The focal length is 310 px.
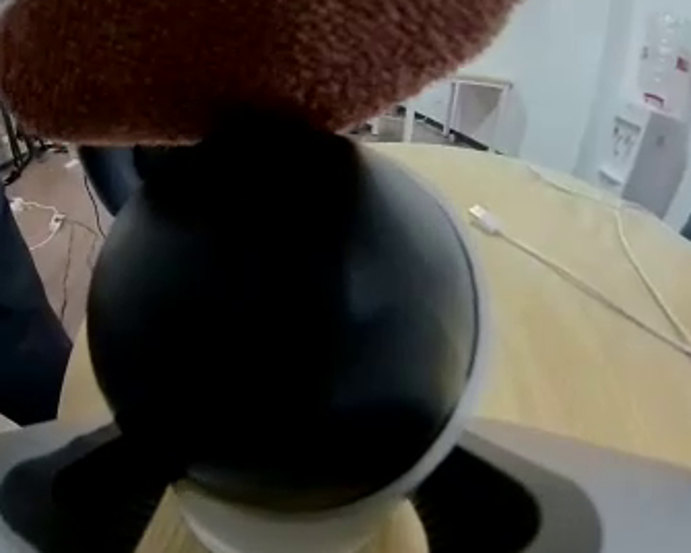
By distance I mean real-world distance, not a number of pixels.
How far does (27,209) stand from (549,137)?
12.524 ft

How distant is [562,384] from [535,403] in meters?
0.02

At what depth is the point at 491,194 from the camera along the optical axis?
0.30 meters

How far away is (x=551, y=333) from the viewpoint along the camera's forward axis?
161mm

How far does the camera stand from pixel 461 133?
2.80 metres

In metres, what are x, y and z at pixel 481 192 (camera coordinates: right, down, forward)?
(0.138, -0.081, 0.304)

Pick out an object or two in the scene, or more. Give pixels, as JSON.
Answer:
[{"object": "round pale-wood worktop", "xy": [607, 358]}]

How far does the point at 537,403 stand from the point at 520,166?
0.36 m

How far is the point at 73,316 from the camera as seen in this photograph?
41.28 inches

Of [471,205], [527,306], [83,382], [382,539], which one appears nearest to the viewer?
[382,539]

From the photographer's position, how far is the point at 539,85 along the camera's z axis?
5.410 feet

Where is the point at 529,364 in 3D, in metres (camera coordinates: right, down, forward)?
(0.090, 0.042, 0.145)

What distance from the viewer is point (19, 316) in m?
0.20

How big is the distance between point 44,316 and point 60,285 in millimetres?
1429

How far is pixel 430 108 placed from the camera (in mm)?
3143

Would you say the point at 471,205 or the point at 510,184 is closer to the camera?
the point at 471,205

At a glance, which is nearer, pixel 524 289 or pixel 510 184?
pixel 524 289

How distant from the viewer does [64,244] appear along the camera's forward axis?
142.1cm
